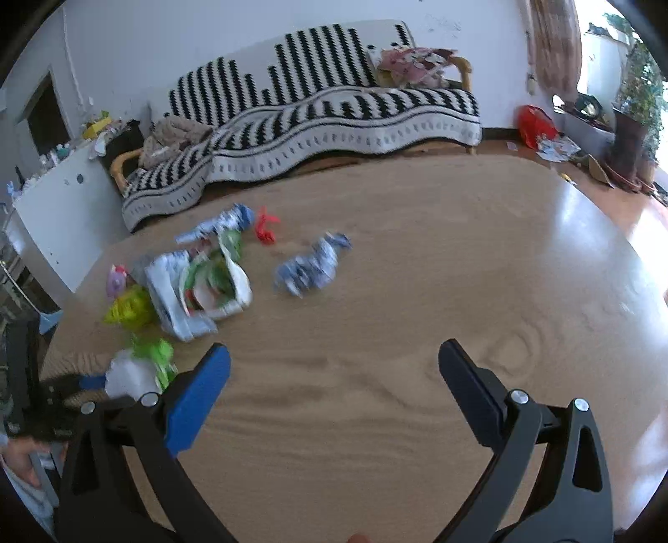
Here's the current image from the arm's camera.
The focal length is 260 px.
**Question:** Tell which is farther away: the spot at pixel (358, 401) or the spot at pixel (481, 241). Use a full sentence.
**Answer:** Between the spot at pixel (481, 241) and the spot at pixel (358, 401), the one that lies farther from the camera is the spot at pixel (481, 241).

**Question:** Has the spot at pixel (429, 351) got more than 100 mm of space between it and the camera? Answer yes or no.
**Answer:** Yes

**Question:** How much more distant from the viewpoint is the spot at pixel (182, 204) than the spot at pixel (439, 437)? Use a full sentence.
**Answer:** Taking the spot at pixel (439, 437) as the reference, the spot at pixel (182, 204) is farther away by 760 mm.

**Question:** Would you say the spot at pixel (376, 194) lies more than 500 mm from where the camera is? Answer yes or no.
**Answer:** No

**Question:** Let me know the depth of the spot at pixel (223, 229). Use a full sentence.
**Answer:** From the viewpoint of this photo, the spot at pixel (223, 229) is 326 mm away.

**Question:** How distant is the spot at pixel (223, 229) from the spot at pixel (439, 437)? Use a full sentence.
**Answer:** The direct distance between the spot at pixel (439, 437) and the spot at pixel (223, 229) works out to 340 mm.

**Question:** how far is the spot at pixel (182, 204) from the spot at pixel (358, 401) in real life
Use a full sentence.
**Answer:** The segment joining the spot at pixel (358, 401) and the spot at pixel (182, 204) has a length of 1046 mm.

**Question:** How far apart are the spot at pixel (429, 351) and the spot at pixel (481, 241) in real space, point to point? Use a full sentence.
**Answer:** The real-world distance between the spot at pixel (429, 351) and the spot at pixel (481, 241) is approximately 147 mm.

